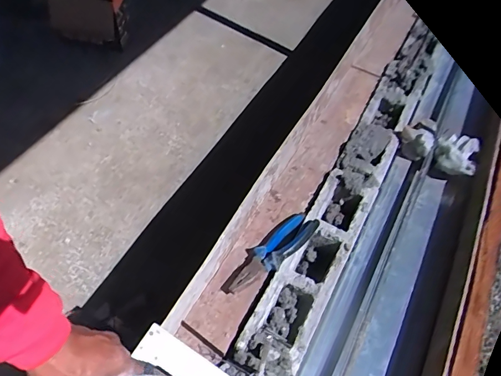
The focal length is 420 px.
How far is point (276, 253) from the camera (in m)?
0.676
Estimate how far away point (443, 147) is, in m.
0.769
